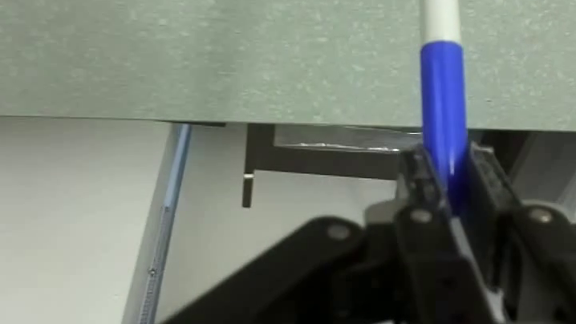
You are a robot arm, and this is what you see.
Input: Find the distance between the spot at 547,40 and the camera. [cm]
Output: 40 centimetres
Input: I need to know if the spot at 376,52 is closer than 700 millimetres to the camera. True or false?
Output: true
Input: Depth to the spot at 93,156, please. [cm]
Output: 85 centimetres
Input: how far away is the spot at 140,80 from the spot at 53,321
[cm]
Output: 40 centimetres
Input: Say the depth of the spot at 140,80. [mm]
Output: 439 millimetres
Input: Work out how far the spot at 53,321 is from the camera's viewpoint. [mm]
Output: 716 millimetres
